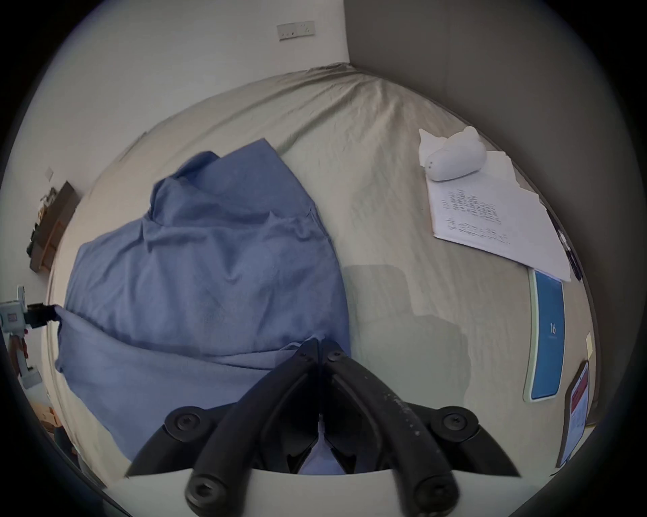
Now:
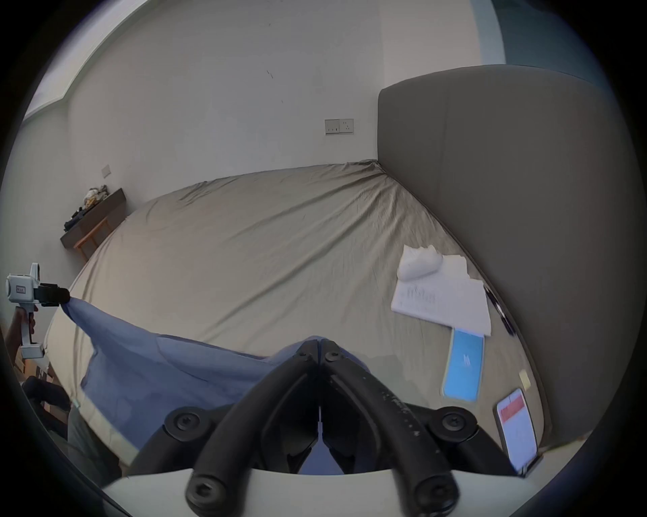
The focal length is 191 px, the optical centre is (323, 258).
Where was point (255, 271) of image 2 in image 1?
hidden
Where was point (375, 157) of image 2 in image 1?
[346, 59]
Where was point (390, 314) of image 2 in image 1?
[434, 243]
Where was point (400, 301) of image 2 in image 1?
[447, 218]
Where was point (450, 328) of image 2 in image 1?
[528, 268]
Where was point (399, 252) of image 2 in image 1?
[411, 140]
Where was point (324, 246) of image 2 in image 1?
[281, 141]
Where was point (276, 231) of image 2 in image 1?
[208, 144]
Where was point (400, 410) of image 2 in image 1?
on the gripper
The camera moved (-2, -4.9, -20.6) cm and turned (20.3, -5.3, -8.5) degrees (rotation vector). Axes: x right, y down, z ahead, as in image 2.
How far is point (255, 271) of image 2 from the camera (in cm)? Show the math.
Match in image 1: hidden, so can't triangulate
Estimated depth ~ 44.1 cm
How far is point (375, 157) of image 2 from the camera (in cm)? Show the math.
Match in image 1: (346, 59)
Lens distortion: too large to triangulate
Estimated depth ~ 113.5 cm
